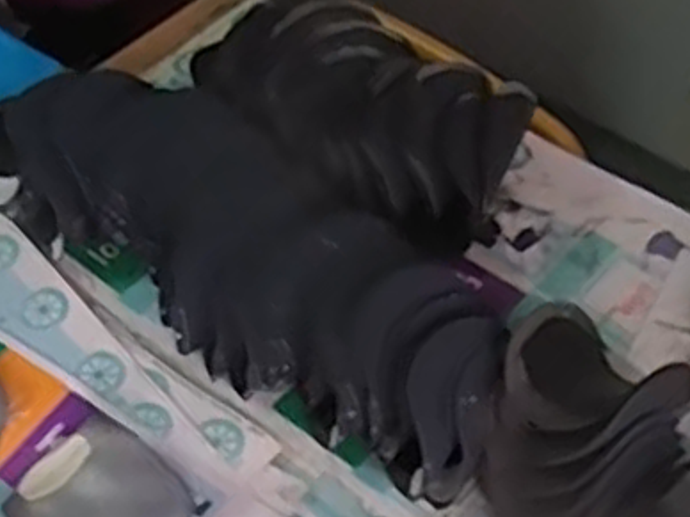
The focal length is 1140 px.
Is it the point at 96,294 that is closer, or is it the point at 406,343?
the point at 406,343

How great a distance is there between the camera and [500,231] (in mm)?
1011

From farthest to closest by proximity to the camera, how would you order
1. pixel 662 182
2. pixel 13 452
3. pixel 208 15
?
pixel 662 182 > pixel 208 15 > pixel 13 452

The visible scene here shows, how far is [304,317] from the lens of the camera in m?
0.822

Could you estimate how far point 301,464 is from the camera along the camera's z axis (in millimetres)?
852

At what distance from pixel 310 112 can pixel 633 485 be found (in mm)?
418

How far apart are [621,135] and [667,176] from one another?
120 millimetres

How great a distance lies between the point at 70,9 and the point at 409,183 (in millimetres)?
838

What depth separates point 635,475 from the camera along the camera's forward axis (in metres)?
0.754

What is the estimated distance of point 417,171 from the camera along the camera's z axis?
93.3 centimetres

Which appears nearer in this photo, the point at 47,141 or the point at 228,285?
the point at 228,285

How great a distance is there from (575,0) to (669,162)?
359 millimetres

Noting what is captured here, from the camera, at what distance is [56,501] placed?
31.78 inches

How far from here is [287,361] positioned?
2.693 ft

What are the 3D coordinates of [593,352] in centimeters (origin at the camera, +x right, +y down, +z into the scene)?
(17.9, 6.8, 83.5)

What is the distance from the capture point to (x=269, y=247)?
2.820 feet

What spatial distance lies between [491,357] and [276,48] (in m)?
0.379

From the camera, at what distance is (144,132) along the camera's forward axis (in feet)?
3.260

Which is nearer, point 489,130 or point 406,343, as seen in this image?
point 406,343

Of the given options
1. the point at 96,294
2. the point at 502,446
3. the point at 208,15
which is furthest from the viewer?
the point at 208,15

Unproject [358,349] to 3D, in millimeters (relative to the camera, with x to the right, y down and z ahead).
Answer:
(9, 62, 785)

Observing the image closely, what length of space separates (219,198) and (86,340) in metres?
0.159

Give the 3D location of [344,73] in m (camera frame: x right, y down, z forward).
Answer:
(-0.001, -0.159, 0.989)
